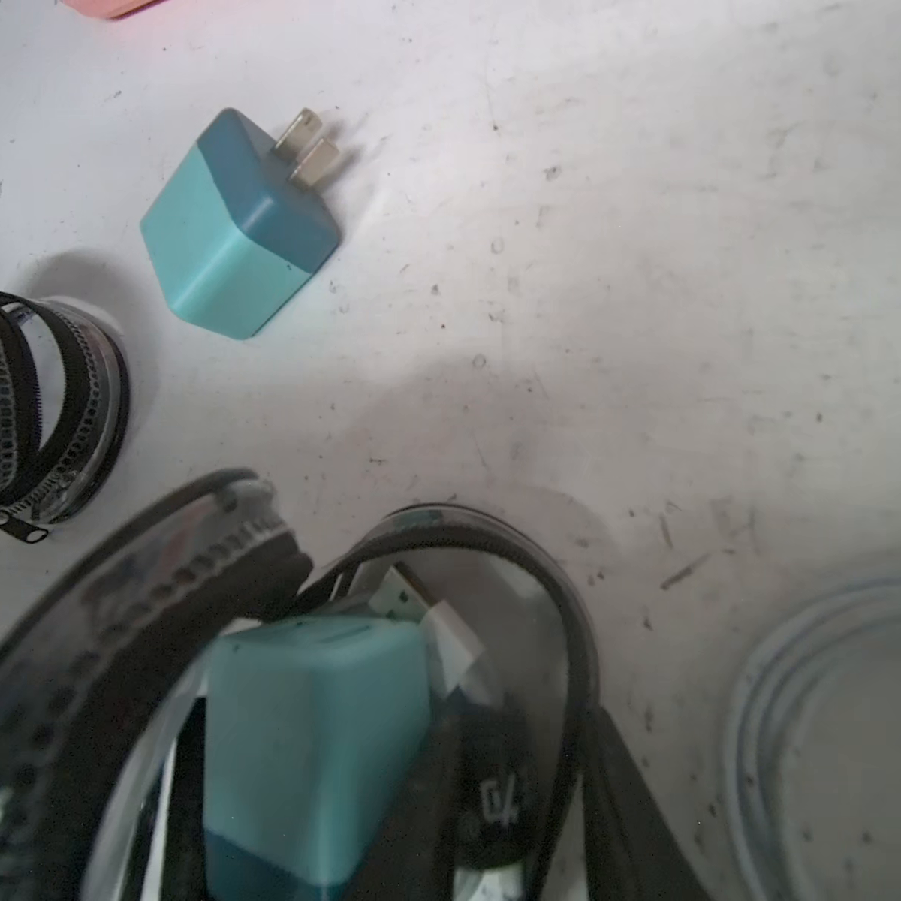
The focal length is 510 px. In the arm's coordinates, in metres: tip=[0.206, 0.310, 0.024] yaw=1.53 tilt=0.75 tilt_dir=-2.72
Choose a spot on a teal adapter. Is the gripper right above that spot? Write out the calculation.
Teal adapter: at (310, 742)
Going straight down, the gripper lands at: (551, 710)
Gap right in the image ≈ -0.024 m
Gap up in the image ≈ 0.004 m
Image right, in the arm's axes = (cos(yaw), sin(yaw)) = (cos(1.53), sin(1.53)) = (0.041, 0.999)
Image up, in the arm's axes = (-sin(yaw), cos(yaw)) = (-0.999, 0.041)
Move = gap right * image right + gap up * image up = -0.024 * (0.041, 0.999) + 0.004 * (-0.999, 0.041) = (-0.005, -0.024) m
Target = tip + move = (0.206, 0.310) + (-0.005, -0.024) = (0.201, 0.286) m
Length of the move = sqrt((-0.005)^2 + (-0.024)^2) = 0.025 m
Lined up (within 0.02 m)? 0.025 >= 0.02, so no
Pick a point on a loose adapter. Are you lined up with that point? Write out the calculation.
Loose adapter: at (243, 226)
Going straight down, the gripper lands at: (551, 710)
Gap right in the image ≈ -0.073 m
Gap up in the image ≈ 0.108 m
Image right, in the arm's axes = (cos(yaw), sin(yaw)) = (cos(1.53), sin(1.53)) = (0.041, 0.999)
Image up, in the arm's axes = (-sin(yaw), cos(yaw)) = (-0.999, 0.041)
Move = gap right * image right + gap up * image up = -0.073 * (0.041, 0.999) + 0.108 * (-0.999, 0.041) = (-0.111, -0.068) m
Target = tip + move = (0.206, 0.310) + (-0.111, -0.068) = (0.095, 0.242) m
Length of the move = sqrt((-0.111)^2 + (-0.068)^2) = 0.130 m
Lined up (within 0.02 m)? 0.130 >= 0.02, so no
